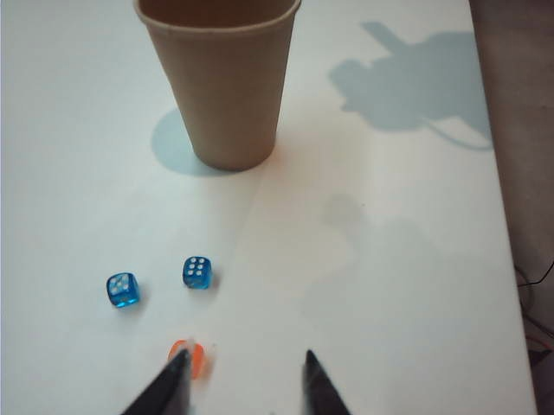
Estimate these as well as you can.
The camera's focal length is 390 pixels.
[INFO] end effector line-up move for the cup at (x=222, y=86) (inches; positive means right and down): -0.8, -1.6
[INFO] forward end effector travel left to the orange die at (x=197, y=360) (inches): 1.8
[INFO] the cup at (x=222, y=86) distance to camera (inches): 7.3
[INFO] the orange die at (x=197, y=360) lateral position vs fingertips (inches; positive means right): -1.1
